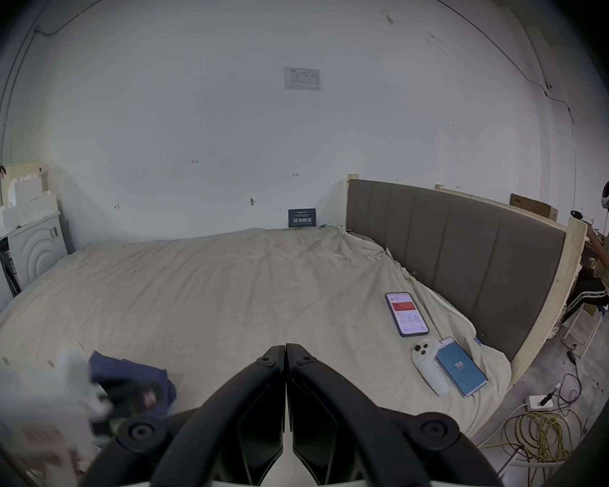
The spot at 235,208 has a depth from the camera of 121 centimeters.
Along the camera's viewing axis, the spot at 226,230 is 124 centimeters out.
The spot at 406,127 lies at roughly 124 centimeters from the camera.
The estimated distance from the spot at 406,127 to the spot at 226,230 is 145 centimeters.
The camera's distance to the spot at 197,181 comes out to 111 centimeters.
From the viewpoint, the spot at 374,180 is farther than the spot at 307,111 by approximately 22 centimeters.
